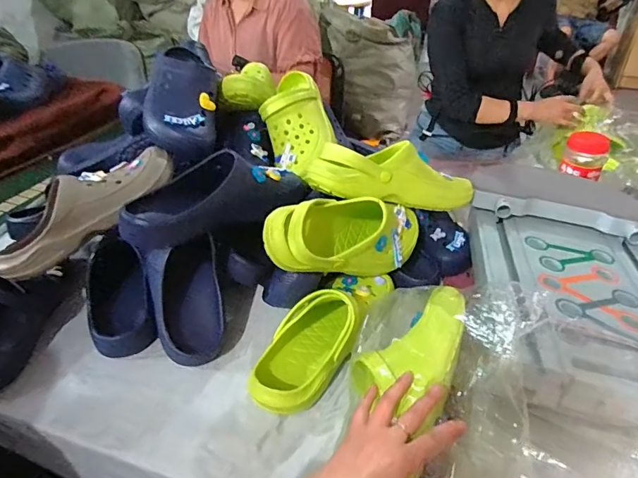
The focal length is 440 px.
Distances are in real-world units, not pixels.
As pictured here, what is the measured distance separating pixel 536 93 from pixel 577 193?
0.81 m

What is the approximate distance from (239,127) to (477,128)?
81.6 centimetres

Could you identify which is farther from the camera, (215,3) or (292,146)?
(215,3)

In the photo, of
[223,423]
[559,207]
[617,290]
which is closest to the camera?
[223,423]

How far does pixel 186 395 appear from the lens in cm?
60.0

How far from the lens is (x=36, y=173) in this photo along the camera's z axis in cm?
115.4

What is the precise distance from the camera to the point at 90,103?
1.27 metres

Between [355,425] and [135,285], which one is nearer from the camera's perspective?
[355,425]

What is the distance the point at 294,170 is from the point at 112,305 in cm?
36.7

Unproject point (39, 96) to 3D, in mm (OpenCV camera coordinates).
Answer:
(-786, -405, 1273)

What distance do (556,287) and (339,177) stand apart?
0.36 m

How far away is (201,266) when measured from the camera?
65.0cm

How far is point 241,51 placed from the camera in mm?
1446

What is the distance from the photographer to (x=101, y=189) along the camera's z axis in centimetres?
67.3

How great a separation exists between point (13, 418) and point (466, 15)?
54.32 inches

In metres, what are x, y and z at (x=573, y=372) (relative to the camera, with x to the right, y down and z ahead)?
(0.296, 0.155, 0.495)

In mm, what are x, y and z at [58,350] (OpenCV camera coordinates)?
(-381, 164, 663)

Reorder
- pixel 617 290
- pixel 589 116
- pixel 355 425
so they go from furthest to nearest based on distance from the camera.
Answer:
pixel 589 116 → pixel 617 290 → pixel 355 425

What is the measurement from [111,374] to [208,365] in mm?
132

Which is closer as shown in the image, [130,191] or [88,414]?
[88,414]

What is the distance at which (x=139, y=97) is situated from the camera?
0.81 metres

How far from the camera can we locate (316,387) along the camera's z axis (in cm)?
56.5

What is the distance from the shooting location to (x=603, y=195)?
795mm
